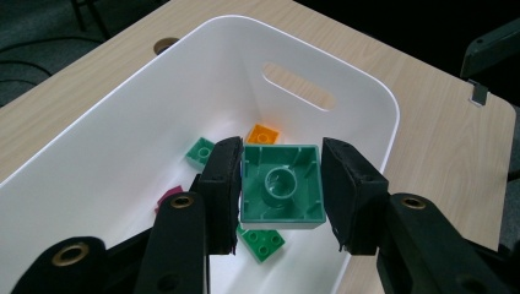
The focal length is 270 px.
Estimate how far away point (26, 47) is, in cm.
120.3
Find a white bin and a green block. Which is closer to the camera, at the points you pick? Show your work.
White bin: pixel (84, 191), depth ≈ 20.0 cm
Green block: pixel (282, 192), depth ≈ 9.7 cm
Compare the depths: 9.7 < 20.0
Answer: green block
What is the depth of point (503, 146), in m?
0.388
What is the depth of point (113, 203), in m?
0.240
